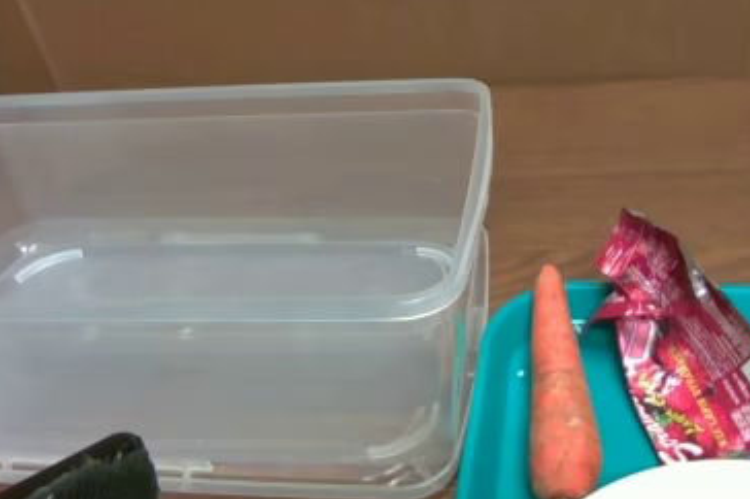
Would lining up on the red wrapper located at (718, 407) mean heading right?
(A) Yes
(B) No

(A) Yes

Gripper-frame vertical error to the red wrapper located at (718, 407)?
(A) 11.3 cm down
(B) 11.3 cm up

(A) 11.3 cm down

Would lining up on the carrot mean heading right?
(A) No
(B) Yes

(B) Yes

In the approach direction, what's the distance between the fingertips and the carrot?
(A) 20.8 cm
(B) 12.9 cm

(B) 12.9 cm

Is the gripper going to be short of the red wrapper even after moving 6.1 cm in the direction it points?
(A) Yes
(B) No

(A) Yes

